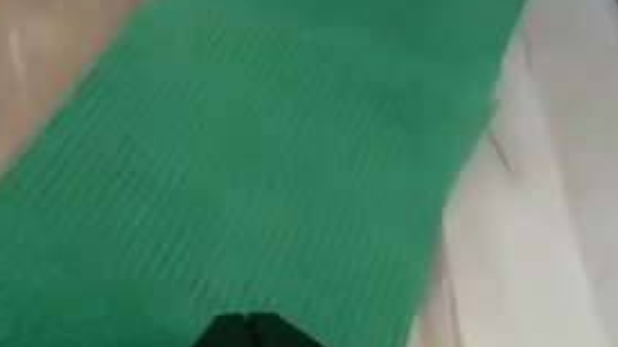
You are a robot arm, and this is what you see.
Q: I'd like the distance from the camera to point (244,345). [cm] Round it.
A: approx. 9 cm
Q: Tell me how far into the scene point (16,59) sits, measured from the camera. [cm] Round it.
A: approx. 18 cm
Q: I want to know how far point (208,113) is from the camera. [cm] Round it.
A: approx. 19 cm
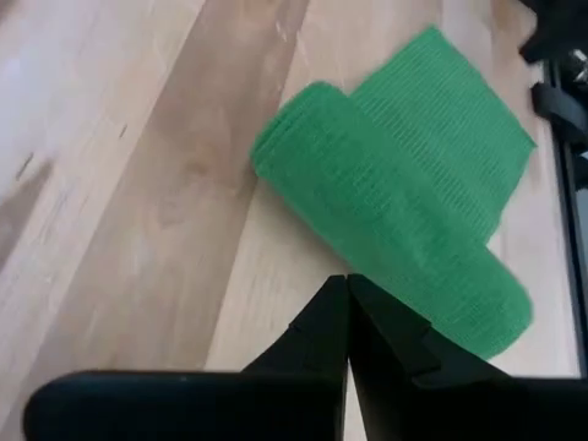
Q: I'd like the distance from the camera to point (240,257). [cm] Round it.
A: approx. 14 cm
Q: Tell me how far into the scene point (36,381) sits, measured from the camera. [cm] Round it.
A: approx. 10 cm
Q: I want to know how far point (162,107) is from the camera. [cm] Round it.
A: approx. 15 cm
